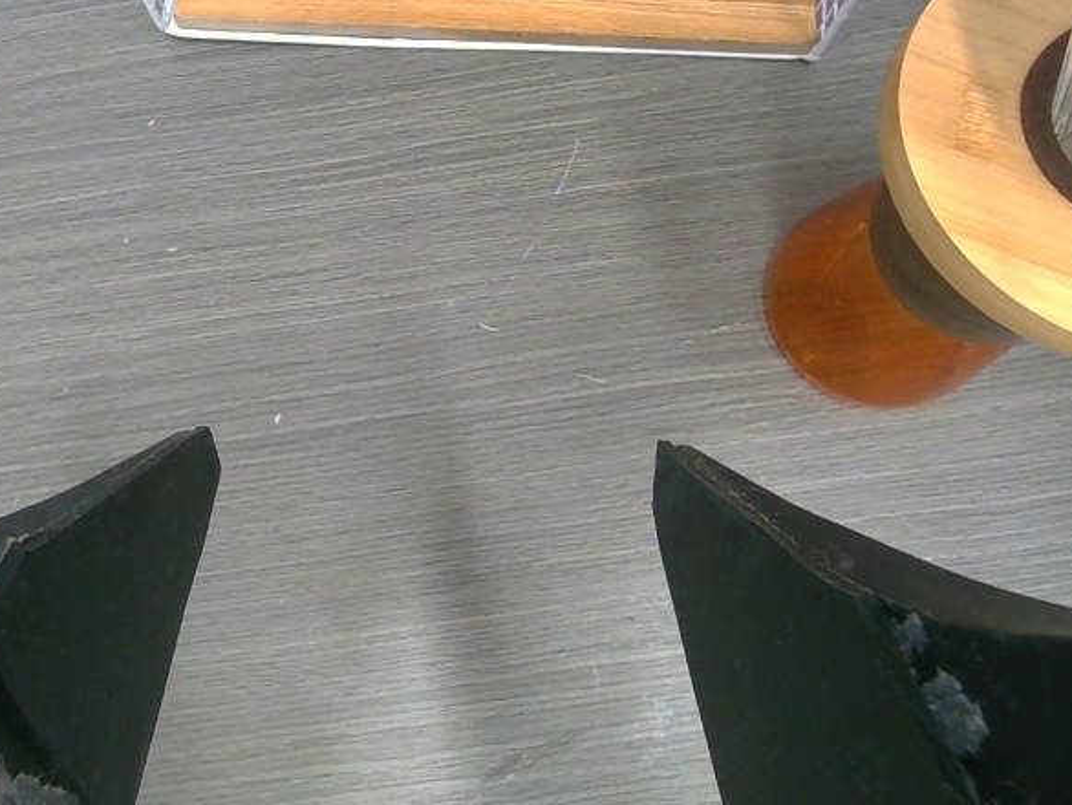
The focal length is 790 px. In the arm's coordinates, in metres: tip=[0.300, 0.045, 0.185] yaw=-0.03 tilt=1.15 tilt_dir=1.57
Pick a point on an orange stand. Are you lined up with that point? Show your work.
Orange stand: at (855, 321)
Where the gripper would land, going straight down: (467, 525)
Error right in the image ≈ 0.140 m
Error up in the image ≈ 0.068 m
Image right, in the arm's axes = (cos(yaw), sin(yaw)) = (cos(-0.03), sin(-0.03)) = (1.000, -0.030)
Image up, in the arm's axes = (-sin(yaw), cos(yaw)) = (0.030, 1.000)
Move = error right × image right + error up × image up = 0.140 × (1.000, -0.030) + 0.068 × (0.030, 1.000) = (0.142, 0.064) m
Goal = tip + move = (0.300, 0.045) + (0.142, 0.064) = (0.442, 0.109) m
Length of the move = √(0.142² + 0.064²) = 0.156 m
Lined up (within 0.02 m)? 0.156 ≥ 0.02, so no
